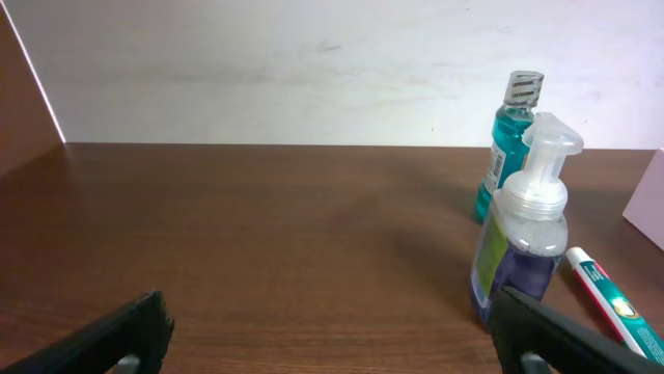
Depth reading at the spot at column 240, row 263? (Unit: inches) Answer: 14.1 inches
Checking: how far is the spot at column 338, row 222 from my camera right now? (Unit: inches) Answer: 16.5 inches
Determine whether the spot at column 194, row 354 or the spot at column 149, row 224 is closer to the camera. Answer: the spot at column 194, row 354
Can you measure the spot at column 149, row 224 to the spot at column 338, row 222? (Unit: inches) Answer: 9.3 inches
